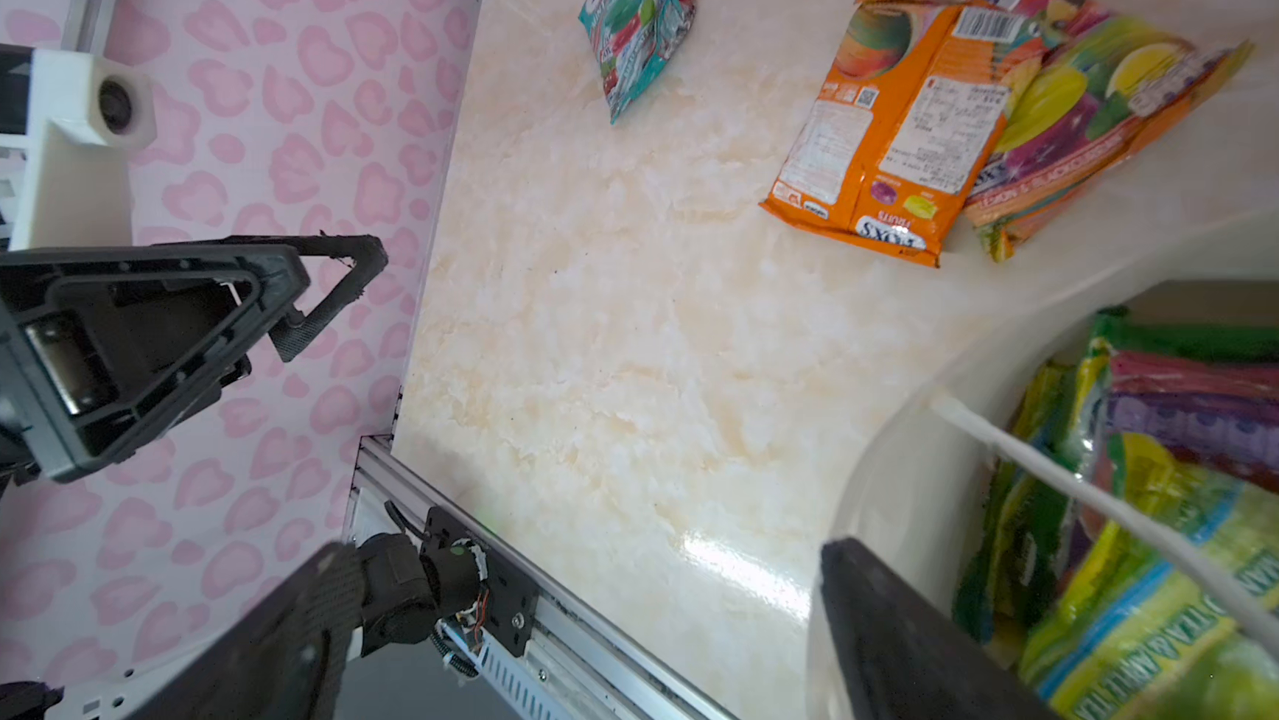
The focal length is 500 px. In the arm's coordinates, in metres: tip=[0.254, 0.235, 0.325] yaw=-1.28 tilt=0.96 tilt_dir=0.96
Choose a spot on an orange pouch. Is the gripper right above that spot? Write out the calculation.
Orange pouch: pixel (922, 87)
Where the gripper would land: (895, 455)
Gap right in the picture ≈ 0.050 m
Gap up in the picture ≈ 0.214 m
Picture right, in the arm's axes = (cos(yaw), sin(yaw)) = (cos(-1.28), sin(-1.28)) = (0.287, -0.958)
Picture up, in the arm's axes = (-sin(yaw), cos(yaw)) = (0.958, 0.287)
Move = gap right × picture right + gap up × picture up = 0.050 × (0.287, -0.958) + 0.214 × (0.958, 0.287) = (0.219, 0.014) m
Goal = tip + move = (0.254, 0.235) + (0.219, 0.014) = (0.473, 0.249) m
Distance to move = √(0.219² + 0.014²) = 0.219 m
Lined up (within 0.02 m)? 0.219 ≥ 0.02, so no
